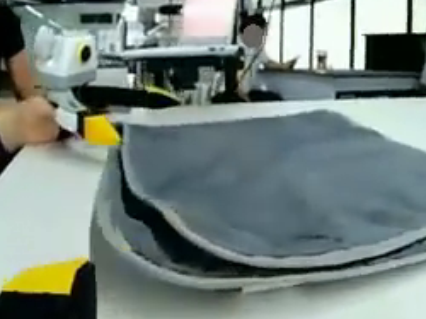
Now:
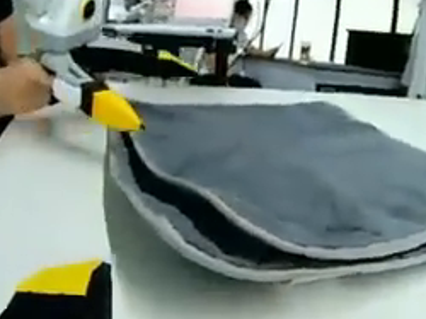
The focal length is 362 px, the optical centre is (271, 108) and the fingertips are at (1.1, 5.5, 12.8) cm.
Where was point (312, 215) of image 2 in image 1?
[276, 226]
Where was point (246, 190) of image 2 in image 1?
[218, 204]
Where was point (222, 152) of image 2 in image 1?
[206, 167]
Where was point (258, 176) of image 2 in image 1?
[236, 189]
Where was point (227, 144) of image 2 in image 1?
[212, 159]
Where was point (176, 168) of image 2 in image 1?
[158, 185]
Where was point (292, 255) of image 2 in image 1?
[236, 264]
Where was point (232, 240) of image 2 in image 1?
[180, 251]
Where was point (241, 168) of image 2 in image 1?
[222, 182]
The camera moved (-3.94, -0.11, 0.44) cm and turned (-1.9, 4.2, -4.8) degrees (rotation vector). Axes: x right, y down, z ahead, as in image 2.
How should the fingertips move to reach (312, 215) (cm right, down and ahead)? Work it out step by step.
In image 1: (276, 226)
Lens distortion: small
Corrected for the turn = (276, 226) rotated by (1.9, -4.2, 4.8) degrees = (240, 212)
Shift in x = 240 - 312 = -72 px
Pixels from centre = 240 - 271 = -31 px
Depth = (focal length · move right - pixels from centre · move ahead) / shift = (362 · (-3.94) - (-31) · 0.44) / (-72) = (-1426.28 - (-13.64)) / (-72) = -1412.64 / (-72) = 19.6 cm
Right of the camera ≈ 2.3 cm
Down from the camera ≈ 6.0 cm
Offset = (right, down, depth) - fingertips = (2.3, 6.0, 19.6) - (1.1, 5.5, 12.8) = (1.2, 0.5, 6.8) cm
Between the fingers? no
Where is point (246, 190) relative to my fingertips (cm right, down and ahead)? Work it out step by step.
In image 1: (218, 204)
Lens distortion: small
Corrected for the turn = (218, 204) rotated by (1.9, -4.2, 4.8) degrees = (184, 187)
Shift in x = 184 - 246 = -62 px
Pixels from centre = 184 - 271 = -87 px
Depth = (focal length · move right - pixels from centre · move ahead) / shift = (362 · (-3.94) - (-87) · 0.44) / (-62) = (-1426.28 - (-38.28)) / (-62) = -1388 / (-62) = 22.4 cm
Right of the camera = (x - centre x) · depth / focal length = (246 - 271) · 22.4 / 362 = -1.5 cm
Down from the camera = (y - centre y) · depth / focal length = (190 - 108) · 22.4 / 362 = 5.1 cm
Offset = (right, down, depth) - fingertips = (-1.5, 5.1, 22.4) - (1.1, 5.5, 12.8) = (-2.6, -0.4, 9.6) cm
Between the fingers? no
